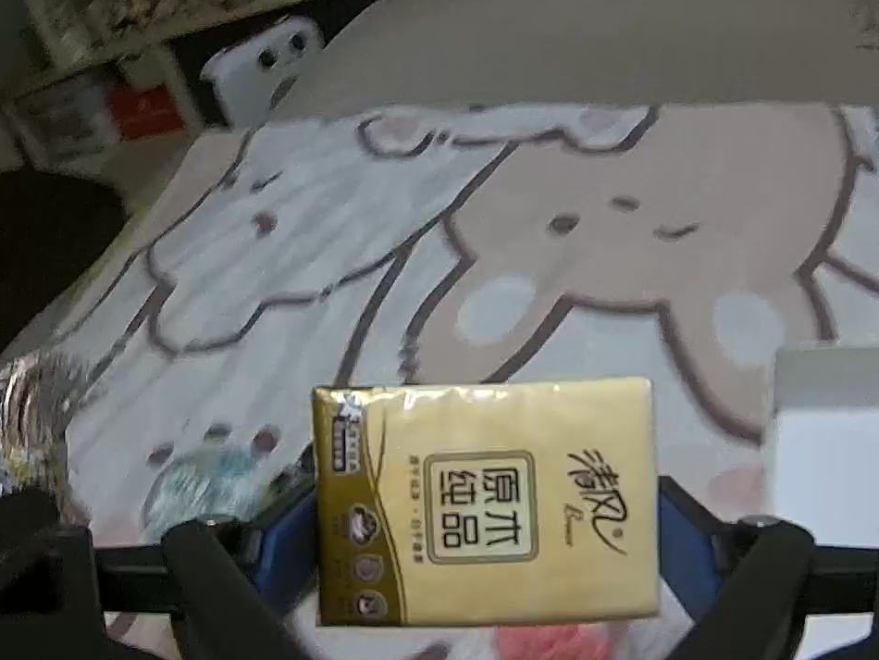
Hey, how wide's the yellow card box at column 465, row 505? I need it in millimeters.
42 millimeters
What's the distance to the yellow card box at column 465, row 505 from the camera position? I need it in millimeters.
117 millimeters
